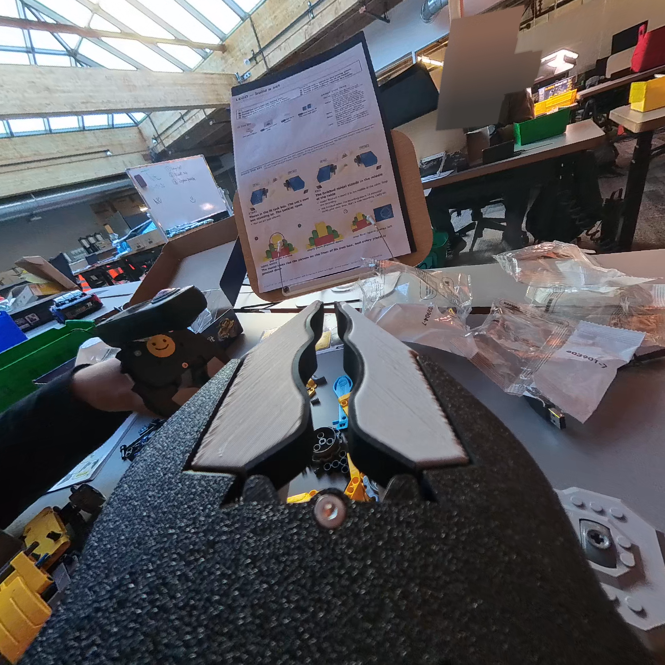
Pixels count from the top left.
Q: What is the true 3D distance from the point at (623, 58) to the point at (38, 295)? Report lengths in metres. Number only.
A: 5.57
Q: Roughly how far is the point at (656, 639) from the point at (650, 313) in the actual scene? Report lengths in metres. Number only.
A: 0.30
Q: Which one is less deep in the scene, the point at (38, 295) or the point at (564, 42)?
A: point at (38, 295)
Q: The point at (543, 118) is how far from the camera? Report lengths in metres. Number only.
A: 1.36
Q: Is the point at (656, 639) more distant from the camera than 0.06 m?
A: Yes
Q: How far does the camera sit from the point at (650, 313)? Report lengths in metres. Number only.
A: 0.29
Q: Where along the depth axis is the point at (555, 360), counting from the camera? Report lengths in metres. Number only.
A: 0.24
